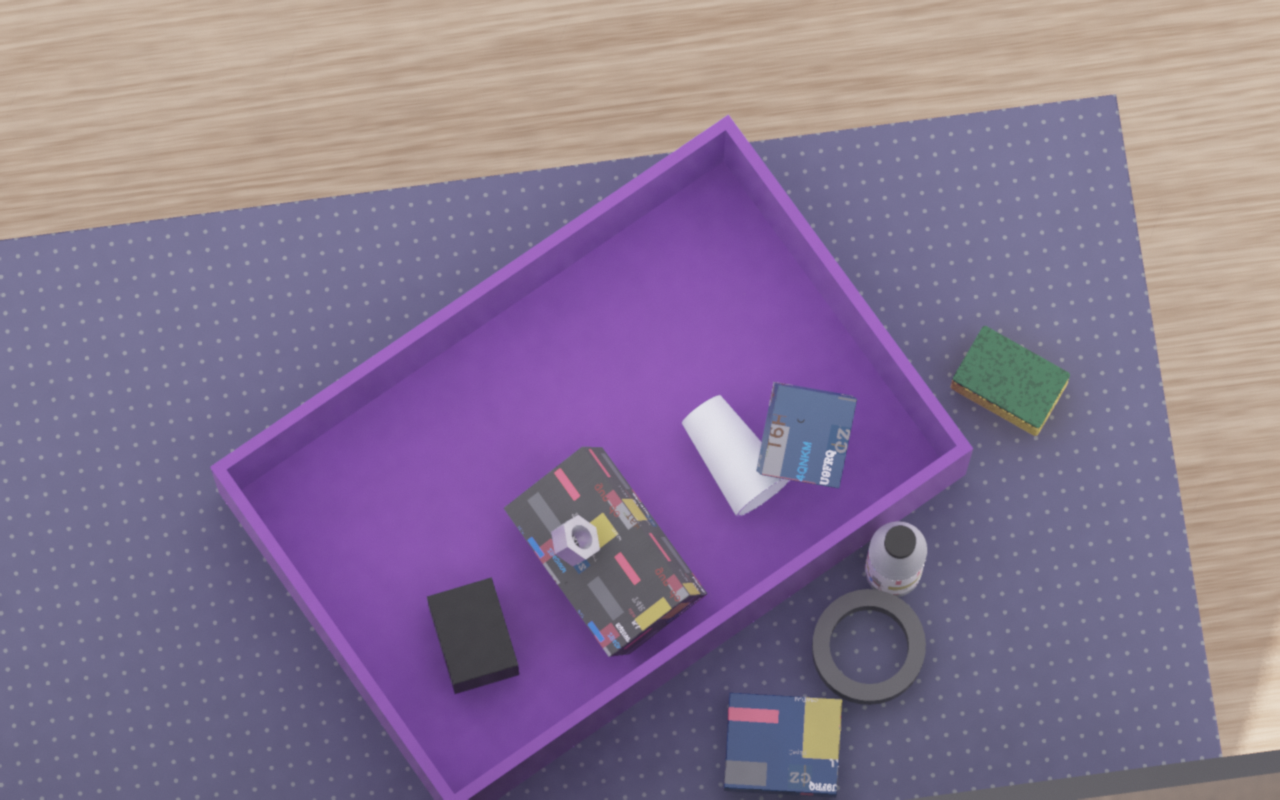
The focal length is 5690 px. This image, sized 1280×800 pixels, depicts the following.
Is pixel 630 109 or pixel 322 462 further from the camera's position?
pixel 630 109

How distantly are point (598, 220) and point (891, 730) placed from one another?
1.846 feet

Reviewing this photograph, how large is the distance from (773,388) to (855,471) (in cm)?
13.9

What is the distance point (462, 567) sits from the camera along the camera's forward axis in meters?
5.471

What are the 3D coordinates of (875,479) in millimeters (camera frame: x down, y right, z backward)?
(77, 227, -5492)

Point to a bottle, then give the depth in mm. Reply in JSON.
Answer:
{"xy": [896, 558], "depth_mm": 5344}

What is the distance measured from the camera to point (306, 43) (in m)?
6.406

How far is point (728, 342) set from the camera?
5.521m

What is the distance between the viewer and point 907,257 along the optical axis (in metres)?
5.543

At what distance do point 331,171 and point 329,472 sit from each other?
0.942 metres

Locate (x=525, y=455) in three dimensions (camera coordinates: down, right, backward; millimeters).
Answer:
(54, -111, -5496)

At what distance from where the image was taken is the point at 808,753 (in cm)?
541.5

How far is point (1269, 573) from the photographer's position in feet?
20.597

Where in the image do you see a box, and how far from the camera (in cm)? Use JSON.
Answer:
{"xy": [473, 635], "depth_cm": 540.0}

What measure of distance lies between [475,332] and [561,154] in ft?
2.904

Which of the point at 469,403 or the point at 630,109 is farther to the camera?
the point at 630,109

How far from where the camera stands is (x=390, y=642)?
5.455 m

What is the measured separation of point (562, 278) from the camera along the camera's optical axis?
553.4 cm
